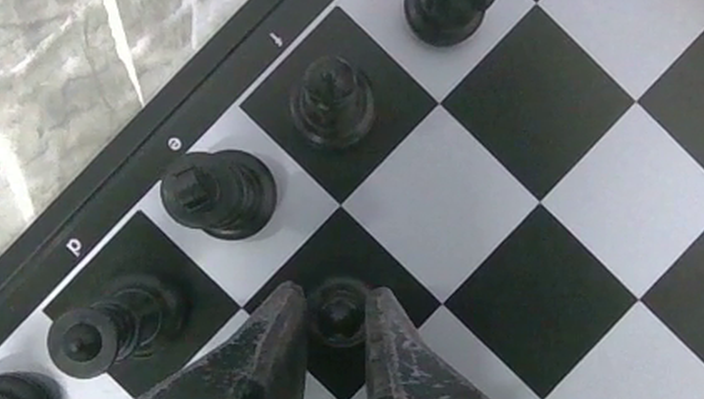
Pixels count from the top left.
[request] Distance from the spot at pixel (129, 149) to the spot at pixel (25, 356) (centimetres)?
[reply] 5.2 centimetres
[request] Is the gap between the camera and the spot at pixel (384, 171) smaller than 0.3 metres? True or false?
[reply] True
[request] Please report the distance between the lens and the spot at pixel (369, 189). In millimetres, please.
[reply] 161 millimetres
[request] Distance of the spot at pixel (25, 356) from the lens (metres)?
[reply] 0.161 metres
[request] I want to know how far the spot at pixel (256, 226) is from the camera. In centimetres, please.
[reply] 15.7 centimetres
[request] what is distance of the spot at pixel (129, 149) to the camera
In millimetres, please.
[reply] 163 millimetres
